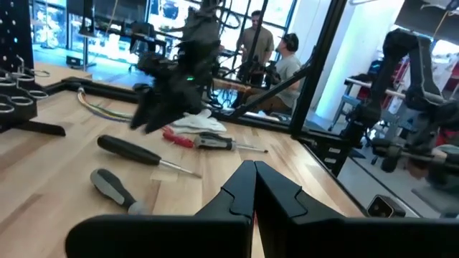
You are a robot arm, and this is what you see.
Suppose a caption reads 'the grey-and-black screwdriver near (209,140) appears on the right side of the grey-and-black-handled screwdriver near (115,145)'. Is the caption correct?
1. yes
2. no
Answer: 1
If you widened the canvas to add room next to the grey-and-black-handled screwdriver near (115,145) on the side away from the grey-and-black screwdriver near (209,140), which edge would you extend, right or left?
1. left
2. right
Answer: 1
